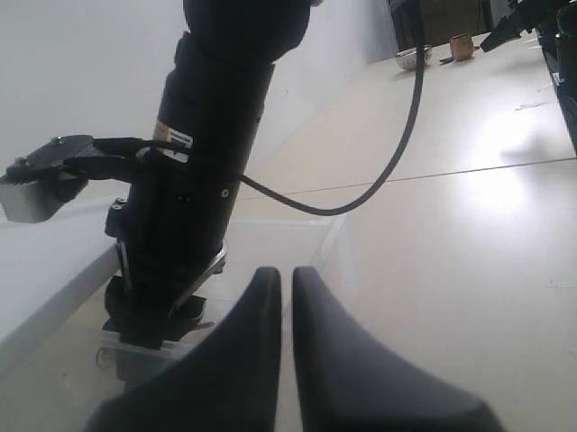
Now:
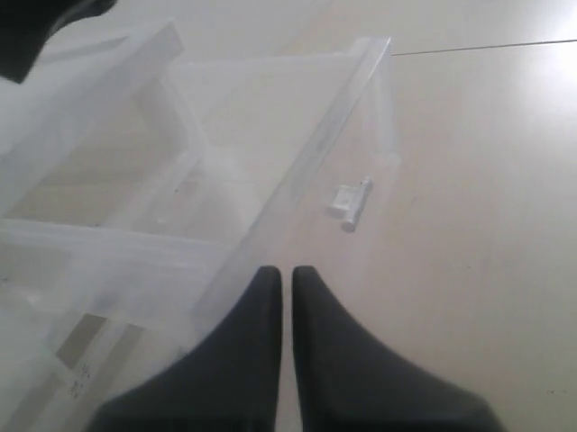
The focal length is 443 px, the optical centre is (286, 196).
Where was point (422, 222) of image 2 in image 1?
hidden
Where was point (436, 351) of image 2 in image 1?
hidden
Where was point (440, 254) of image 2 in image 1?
hidden
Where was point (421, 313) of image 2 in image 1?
hidden
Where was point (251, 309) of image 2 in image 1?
on the gripper
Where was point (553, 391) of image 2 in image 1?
hidden
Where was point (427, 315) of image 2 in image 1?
hidden
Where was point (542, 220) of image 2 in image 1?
[405, 303]
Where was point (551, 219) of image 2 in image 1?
[411, 301]
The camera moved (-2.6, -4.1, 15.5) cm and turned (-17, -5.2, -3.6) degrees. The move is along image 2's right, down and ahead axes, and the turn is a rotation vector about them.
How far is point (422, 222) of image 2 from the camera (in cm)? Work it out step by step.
Same point in image 1: hidden, so can't triangulate
Depth: about 40.1 cm
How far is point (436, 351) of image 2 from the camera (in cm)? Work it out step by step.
Same point in image 1: hidden, so can't triangulate
Depth: about 30.4 cm
